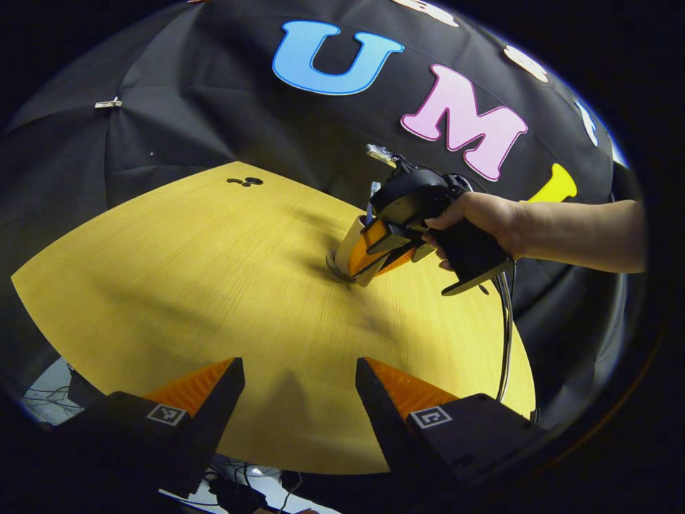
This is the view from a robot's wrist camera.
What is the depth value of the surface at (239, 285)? Somewhere near 27.1 centimetres.
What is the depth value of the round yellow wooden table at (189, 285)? Somewhere near 23.0 centimetres.
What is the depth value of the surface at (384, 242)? Somewhere near 27.2 centimetres.
